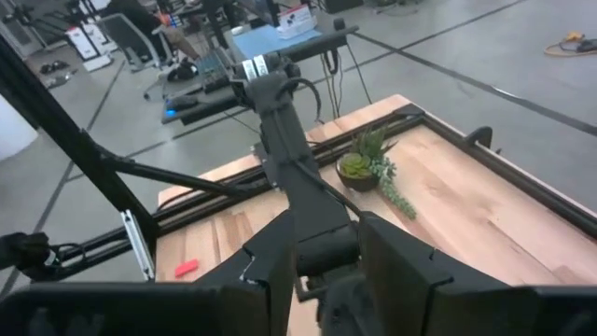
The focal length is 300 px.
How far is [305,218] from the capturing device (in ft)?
0.971

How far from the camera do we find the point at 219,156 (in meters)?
2.517

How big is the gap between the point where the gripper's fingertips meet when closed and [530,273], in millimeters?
503

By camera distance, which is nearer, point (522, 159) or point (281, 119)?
point (281, 119)

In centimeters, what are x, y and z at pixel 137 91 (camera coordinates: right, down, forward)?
(-234.0, -113.6, 435.0)

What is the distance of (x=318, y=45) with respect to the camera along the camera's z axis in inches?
43.00

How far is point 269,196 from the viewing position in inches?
28.69

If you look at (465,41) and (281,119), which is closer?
(281,119)

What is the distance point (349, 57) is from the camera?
139.43 inches

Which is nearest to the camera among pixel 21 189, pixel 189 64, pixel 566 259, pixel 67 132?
pixel 566 259

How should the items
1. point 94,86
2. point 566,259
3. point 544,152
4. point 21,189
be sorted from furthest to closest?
point 94,86, point 21,189, point 544,152, point 566,259

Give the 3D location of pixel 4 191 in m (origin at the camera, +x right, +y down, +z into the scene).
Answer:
(-2.913, 0.210, 2.961)

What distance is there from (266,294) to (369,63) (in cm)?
352.8

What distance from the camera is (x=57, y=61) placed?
16.632 ft

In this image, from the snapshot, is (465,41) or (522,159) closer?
(522,159)

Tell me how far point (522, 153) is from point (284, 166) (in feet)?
6.636

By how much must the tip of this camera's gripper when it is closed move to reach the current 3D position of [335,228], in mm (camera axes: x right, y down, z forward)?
(24, 37, 180)

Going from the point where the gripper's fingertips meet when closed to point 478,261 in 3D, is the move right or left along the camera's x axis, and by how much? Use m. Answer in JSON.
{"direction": "right", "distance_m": 0.280}

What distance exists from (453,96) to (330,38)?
1783 mm

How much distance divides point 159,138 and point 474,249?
3.075m

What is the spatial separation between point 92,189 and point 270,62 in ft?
9.219

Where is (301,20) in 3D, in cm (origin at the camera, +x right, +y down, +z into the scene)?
(1.0, -57.0, 114.2)

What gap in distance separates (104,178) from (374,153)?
21.44 inches

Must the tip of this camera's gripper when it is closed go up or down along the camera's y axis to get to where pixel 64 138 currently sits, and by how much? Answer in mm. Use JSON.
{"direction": "up", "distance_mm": 74}

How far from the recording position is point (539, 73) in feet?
7.853

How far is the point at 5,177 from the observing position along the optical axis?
320.3 centimetres

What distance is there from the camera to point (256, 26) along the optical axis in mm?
1385
